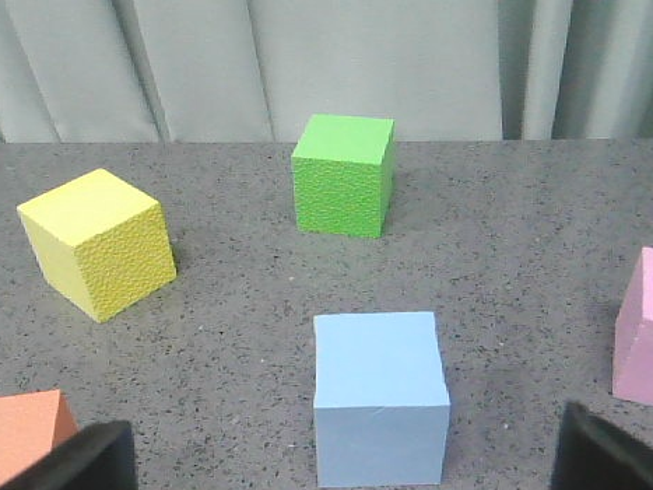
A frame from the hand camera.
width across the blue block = 58 mm
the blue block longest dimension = 84 mm
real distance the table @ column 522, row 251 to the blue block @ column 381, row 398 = 215 mm
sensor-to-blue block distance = 298 mm
